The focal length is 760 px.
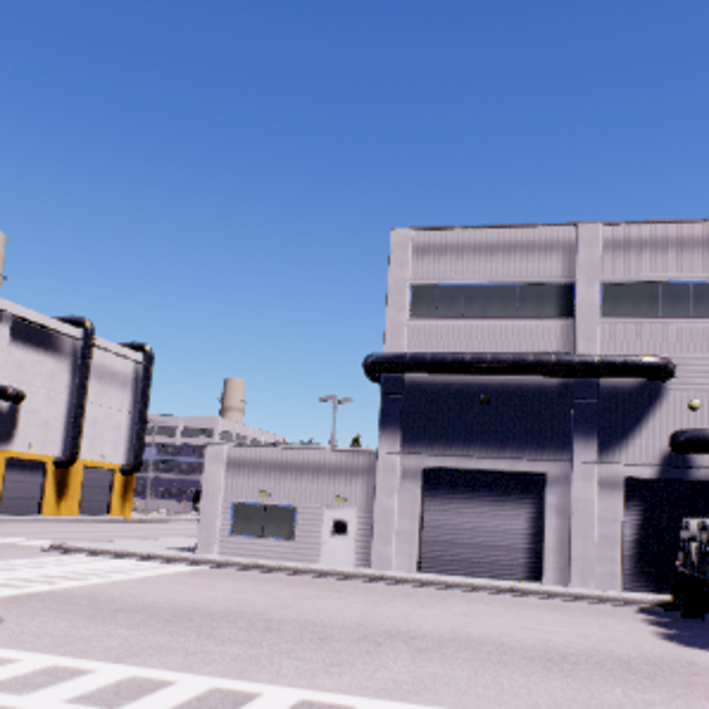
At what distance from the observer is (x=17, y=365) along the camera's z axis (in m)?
58.2

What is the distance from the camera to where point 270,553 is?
32905 mm

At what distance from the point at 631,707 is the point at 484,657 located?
380 centimetres

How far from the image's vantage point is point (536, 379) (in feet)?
104

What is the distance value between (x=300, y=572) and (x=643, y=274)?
60.5 feet

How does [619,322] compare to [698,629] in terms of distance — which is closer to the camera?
[698,629]

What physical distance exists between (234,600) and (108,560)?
11.6m

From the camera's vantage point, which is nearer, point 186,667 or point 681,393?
point 186,667

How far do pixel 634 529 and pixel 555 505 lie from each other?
3108 mm

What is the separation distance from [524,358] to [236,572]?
14.2m

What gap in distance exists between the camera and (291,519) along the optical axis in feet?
109

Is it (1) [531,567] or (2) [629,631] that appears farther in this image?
(1) [531,567]

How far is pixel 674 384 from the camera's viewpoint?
3029 centimetres

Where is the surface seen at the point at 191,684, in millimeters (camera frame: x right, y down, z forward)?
(-2498, 5076, 11429)

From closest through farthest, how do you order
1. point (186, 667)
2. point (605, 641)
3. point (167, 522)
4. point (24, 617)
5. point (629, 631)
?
1. point (186, 667)
2. point (24, 617)
3. point (605, 641)
4. point (629, 631)
5. point (167, 522)

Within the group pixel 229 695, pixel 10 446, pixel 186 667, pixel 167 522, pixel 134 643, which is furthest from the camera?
pixel 167 522

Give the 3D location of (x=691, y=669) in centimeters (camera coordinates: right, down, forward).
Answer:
(691, 652, 1541)

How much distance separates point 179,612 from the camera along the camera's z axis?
60.0 ft

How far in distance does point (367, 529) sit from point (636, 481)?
11096mm

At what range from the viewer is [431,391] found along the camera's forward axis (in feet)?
107

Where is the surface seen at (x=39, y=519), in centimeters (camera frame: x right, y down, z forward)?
(-2360, 1254, 5632)

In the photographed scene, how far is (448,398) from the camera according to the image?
32.4 m

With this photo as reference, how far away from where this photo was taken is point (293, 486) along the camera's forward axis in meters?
33.3
